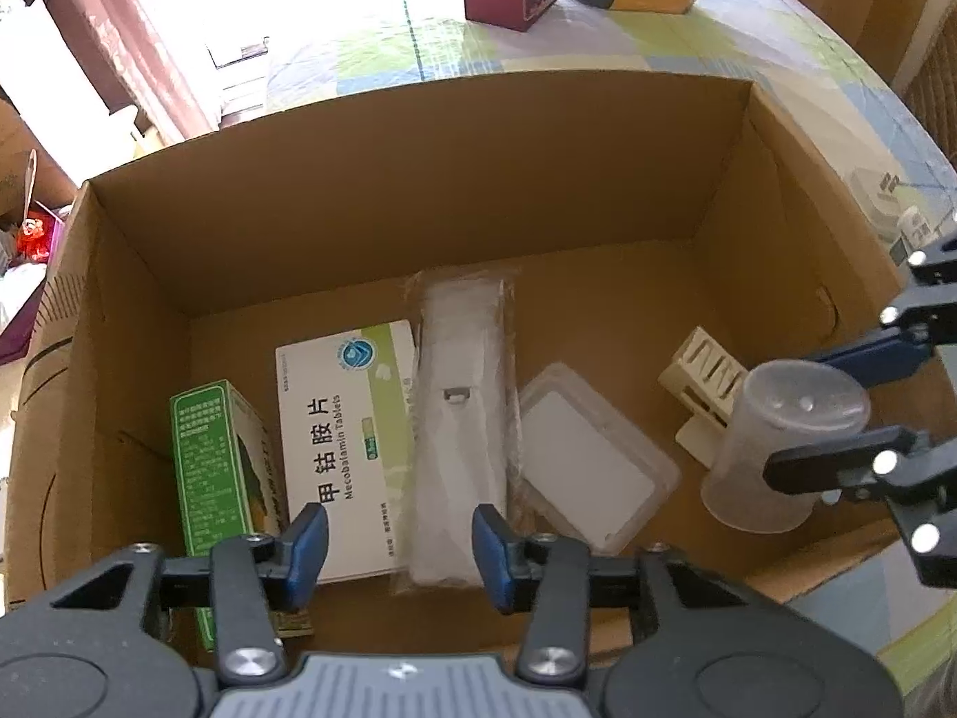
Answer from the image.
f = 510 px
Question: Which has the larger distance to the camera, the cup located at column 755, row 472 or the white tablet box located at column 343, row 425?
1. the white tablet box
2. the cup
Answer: 1.

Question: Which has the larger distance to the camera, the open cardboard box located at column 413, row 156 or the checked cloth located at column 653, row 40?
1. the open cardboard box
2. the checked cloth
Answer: 2.

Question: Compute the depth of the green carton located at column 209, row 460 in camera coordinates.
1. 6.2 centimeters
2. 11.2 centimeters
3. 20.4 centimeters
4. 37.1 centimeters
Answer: 3.

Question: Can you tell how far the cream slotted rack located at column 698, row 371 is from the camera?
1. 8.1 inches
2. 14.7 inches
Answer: 1.

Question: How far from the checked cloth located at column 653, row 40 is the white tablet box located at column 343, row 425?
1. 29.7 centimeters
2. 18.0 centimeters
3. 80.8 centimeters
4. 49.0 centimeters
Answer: 4.

